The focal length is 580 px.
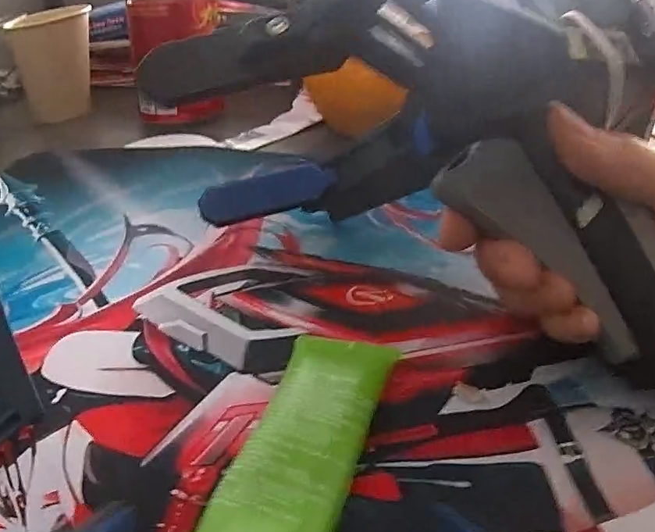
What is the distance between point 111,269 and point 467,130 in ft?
0.57

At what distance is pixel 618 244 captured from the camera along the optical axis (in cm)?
19.5

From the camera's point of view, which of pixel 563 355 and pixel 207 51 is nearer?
pixel 207 51

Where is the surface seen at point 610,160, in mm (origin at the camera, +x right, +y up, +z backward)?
(97, 39, -182)

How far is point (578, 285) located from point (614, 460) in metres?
0.06

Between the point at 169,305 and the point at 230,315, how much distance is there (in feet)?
0.09

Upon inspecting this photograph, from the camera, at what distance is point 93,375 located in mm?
206

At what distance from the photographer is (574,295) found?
195mm

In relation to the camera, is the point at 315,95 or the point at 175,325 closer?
the point at 175,325

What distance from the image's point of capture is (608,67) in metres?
0.18

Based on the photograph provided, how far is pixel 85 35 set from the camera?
17.66 inches

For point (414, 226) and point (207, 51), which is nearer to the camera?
point (207, 51)

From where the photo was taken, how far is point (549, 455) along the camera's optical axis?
18.1 cm

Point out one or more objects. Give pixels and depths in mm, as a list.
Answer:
- orange (354, 92): 366 mm
- red can (172, 9): 378 mm
- bright printed mat (101, 268): 267 mm
- paper cup (50, 61): 436 mm

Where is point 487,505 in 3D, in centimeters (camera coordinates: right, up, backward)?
(5.1, -7.3, -16.5)

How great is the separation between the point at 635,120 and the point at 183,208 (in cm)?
23.2

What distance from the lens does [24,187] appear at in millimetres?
349

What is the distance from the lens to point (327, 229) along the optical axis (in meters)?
0.30
